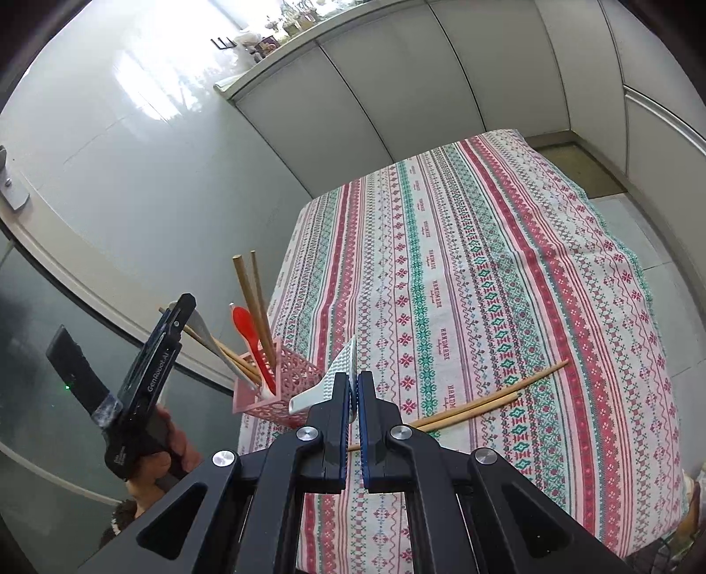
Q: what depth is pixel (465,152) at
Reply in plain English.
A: Estimated at 491 mm.
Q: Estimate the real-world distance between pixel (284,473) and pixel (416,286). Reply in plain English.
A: The distance is about 333 mm.
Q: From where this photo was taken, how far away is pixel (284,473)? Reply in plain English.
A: Roughly 61 mm.
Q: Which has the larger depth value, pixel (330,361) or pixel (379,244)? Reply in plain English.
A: Pixel (379,244), I'd say.
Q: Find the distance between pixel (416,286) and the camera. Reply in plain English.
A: Around 368 mm.
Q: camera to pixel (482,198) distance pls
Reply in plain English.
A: 402 mm, roughly.
